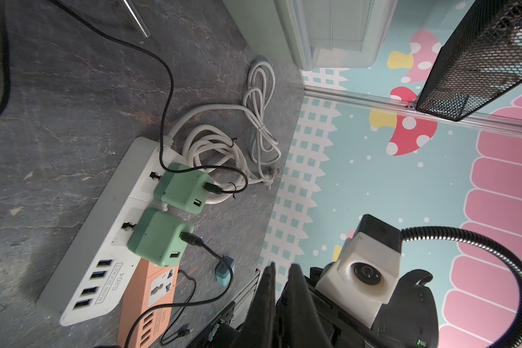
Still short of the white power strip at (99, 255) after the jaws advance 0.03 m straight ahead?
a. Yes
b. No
a

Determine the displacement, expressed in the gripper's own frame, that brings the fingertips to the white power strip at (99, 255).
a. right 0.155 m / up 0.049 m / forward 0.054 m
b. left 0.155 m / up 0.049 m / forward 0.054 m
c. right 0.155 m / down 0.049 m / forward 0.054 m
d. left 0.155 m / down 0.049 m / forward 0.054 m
d

